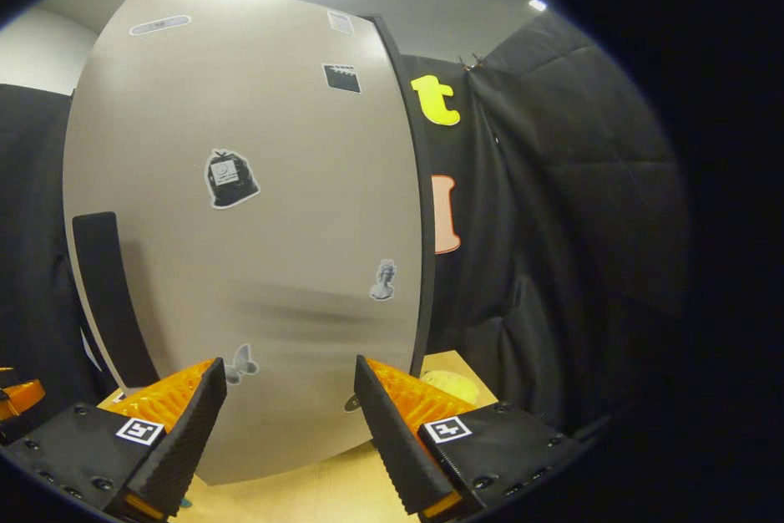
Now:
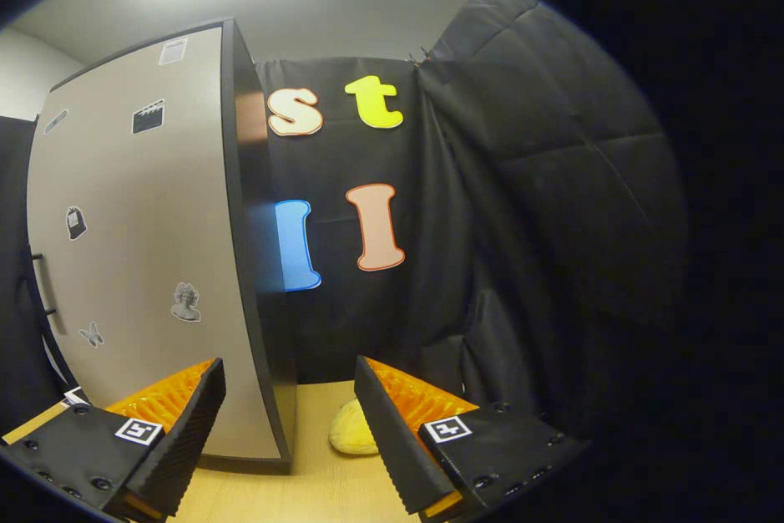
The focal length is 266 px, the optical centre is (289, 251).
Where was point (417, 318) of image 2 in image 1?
[464, 300]
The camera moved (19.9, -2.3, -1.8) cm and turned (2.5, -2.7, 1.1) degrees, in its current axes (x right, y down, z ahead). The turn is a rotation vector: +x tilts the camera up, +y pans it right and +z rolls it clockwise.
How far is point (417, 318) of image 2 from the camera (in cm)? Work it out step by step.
In image 1: (464, 300)
Lens distortion: too large to triangulate
Depth by eye ≈ 61.7 cm
